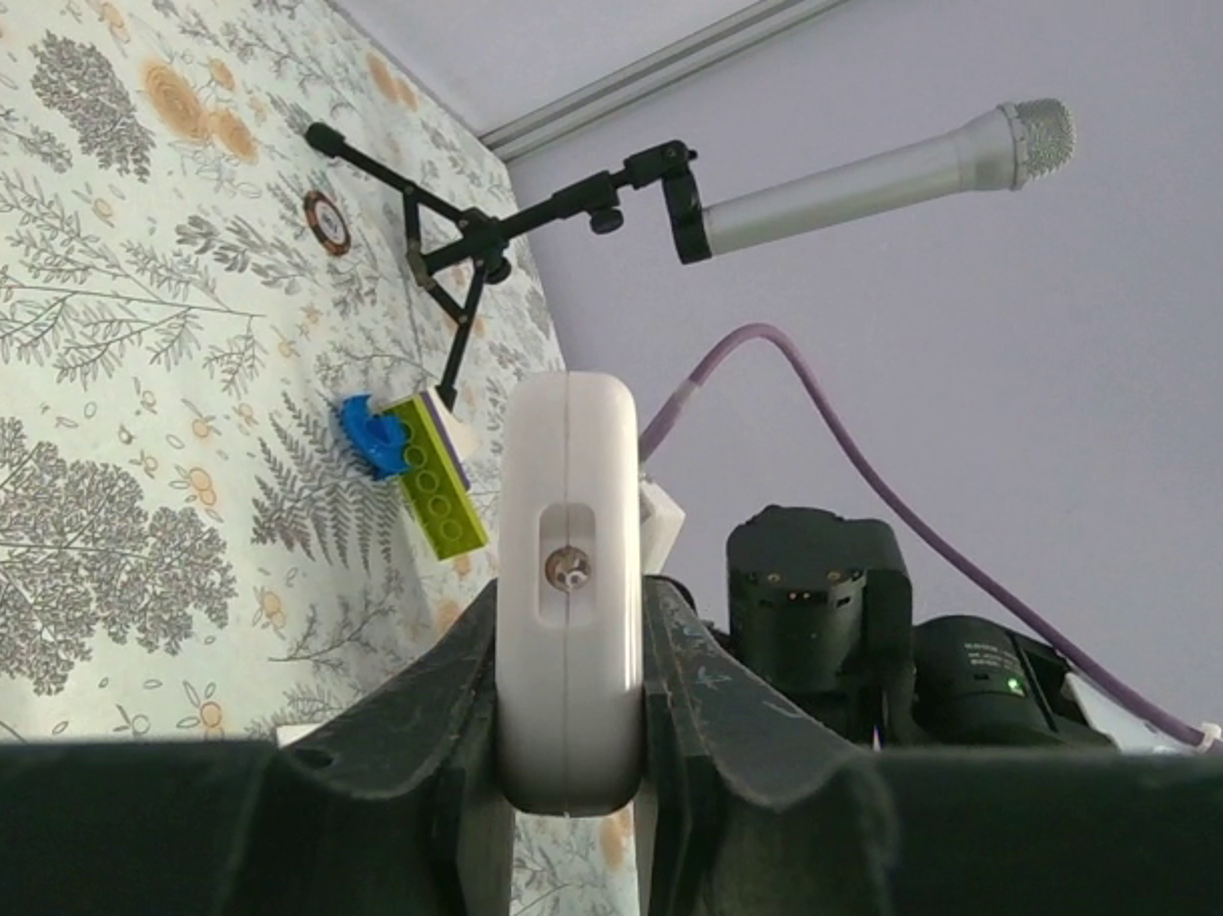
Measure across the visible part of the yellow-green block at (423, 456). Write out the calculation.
True size ~ 9.5 cm
Endpoints: (402, 401), (460, 552)
Apparent size = sqrt((460 - 402)**2 + (552 - 401)**2) = 162 px
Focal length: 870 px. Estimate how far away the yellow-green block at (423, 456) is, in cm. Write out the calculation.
Depth = focal length * true size / apparent size = 870 * 9.5 / 162 = 51.0 cm
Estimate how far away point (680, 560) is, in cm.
87.5
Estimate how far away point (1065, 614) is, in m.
0.762
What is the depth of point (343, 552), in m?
0.428
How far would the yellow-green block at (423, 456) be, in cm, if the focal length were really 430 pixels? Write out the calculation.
Depth = focal length * true size / apparent size = 430 * 9.5 / 162 = 25.2 cm
